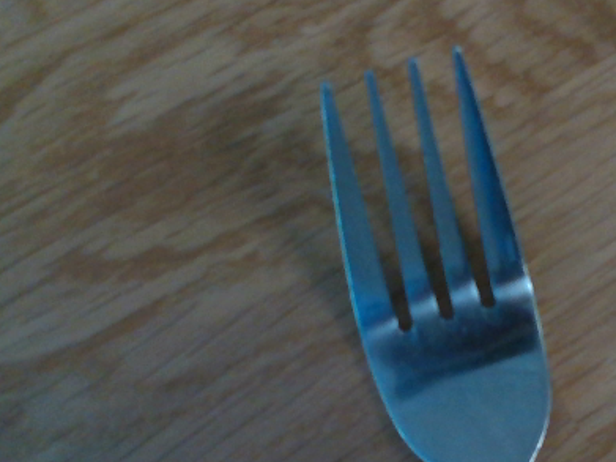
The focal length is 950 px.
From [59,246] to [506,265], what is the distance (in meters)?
0.069

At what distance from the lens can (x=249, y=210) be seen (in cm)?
15.2

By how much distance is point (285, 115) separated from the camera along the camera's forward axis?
15.4 centimetres

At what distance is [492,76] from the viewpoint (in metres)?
0.153

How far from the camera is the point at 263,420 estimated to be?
147 millimetres

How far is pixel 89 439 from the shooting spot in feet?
0.485

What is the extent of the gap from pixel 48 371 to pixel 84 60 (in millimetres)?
49

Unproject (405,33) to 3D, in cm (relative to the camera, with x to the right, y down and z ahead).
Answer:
(1.6, -3.2, 15.5)

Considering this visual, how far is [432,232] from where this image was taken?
0.150 metres

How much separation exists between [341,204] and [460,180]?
0.065 ft

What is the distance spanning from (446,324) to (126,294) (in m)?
0.050

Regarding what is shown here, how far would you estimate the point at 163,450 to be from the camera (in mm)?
147

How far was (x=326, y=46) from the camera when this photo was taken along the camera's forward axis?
155mm

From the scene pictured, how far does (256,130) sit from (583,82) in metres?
0.053

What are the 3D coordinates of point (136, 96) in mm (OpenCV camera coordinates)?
(-27, -21, 155)

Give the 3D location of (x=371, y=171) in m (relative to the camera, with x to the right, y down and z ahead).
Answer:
(0.010, -0.010, 0.152)

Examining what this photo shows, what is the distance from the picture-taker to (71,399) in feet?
0.488

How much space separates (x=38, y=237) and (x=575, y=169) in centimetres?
8.5
